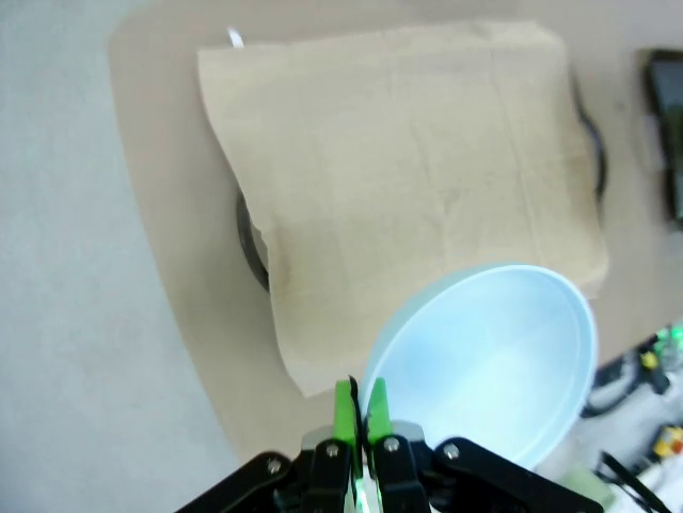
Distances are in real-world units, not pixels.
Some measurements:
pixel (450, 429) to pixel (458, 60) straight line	0.38 m
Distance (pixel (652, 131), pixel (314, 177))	0.58 m
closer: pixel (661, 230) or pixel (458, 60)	pixel (458, 60)
